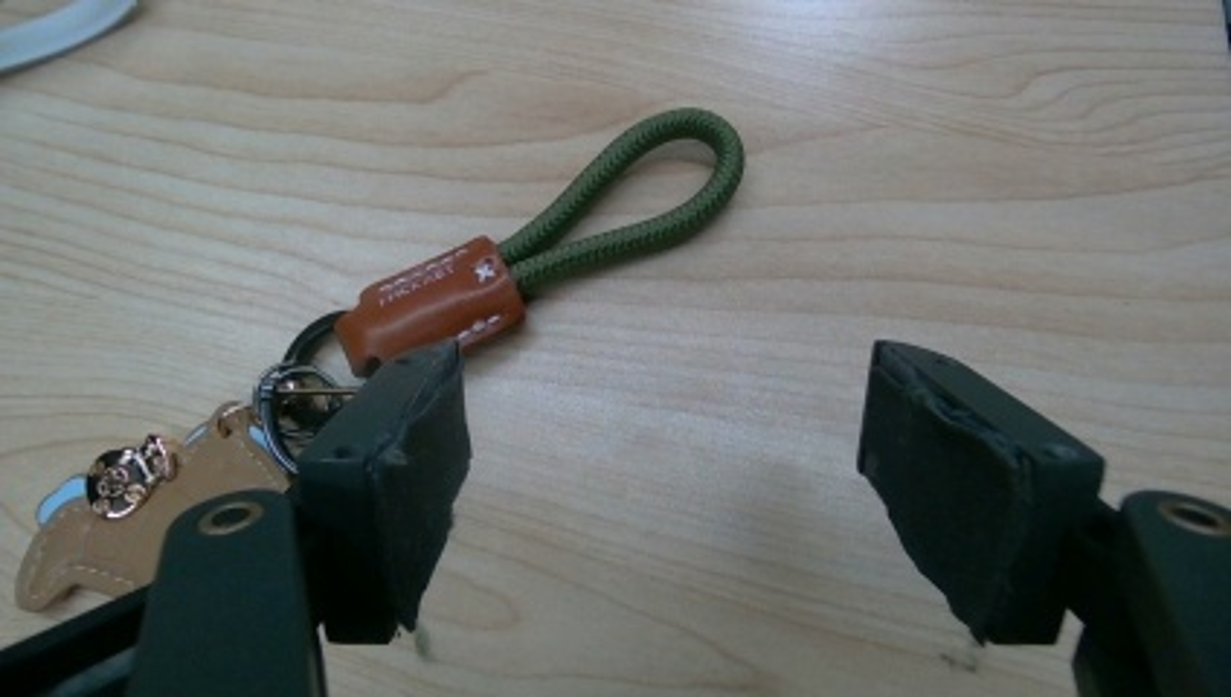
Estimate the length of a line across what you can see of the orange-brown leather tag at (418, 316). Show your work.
Real size ≈ 3.8 cm
Edge pixels: (346, 348), (508, 277)
Size in pixels = √((508 − 346)² + (348 − 277)²) = 177 px
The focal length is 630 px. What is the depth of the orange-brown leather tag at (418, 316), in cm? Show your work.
Distance from the camera = focal length × real size / size in pixels = 630 × 3.8 / 177 = 13.5 cm
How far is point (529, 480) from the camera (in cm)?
13.4
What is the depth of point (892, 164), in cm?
15.9
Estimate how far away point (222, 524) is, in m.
0.065
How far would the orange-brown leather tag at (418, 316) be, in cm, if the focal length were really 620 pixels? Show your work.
Distance from the camera = focal length × real size / size in pixels = 620 × 3.8 / 177 = 13.3 cm
